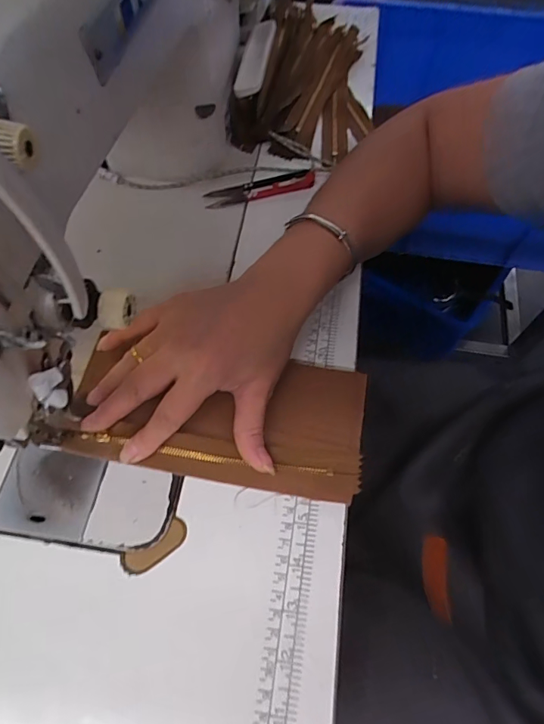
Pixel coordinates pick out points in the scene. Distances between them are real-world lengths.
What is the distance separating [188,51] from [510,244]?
0.554m

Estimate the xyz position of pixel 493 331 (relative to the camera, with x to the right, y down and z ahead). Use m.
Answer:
(0.511, -0.070, 1.034)

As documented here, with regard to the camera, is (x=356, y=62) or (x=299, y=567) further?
(x=356, y=62)

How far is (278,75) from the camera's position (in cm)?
48.0

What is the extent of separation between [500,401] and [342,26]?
1.498 ft

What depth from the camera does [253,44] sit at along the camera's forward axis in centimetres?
43.5

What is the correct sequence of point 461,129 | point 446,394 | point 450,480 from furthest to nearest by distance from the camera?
1. point 446,394
2. point 450,480
3. point 461,129

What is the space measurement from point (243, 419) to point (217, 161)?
0.937 ft

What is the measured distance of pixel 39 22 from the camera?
17.6 centimetres

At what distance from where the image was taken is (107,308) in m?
0.213

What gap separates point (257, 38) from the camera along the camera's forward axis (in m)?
0.437

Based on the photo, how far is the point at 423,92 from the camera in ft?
2.475

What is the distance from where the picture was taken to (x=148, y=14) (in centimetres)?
25.4

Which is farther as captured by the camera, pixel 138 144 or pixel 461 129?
pixel 138 144

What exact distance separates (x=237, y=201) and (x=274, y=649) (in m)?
0.361

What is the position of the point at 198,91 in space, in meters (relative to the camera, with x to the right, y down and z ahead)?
(-0.058, -0.215, 0.357)

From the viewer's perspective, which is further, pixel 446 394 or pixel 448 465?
pixel 446 394

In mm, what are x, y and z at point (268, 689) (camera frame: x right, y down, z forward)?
(-2, 184, 249)

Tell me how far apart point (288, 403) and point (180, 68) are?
0.811 ft

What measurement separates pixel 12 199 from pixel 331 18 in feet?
1.776

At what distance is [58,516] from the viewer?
0.290m

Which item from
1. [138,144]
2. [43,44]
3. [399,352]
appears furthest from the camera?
[399,352]

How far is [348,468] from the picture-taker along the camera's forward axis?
301 mm
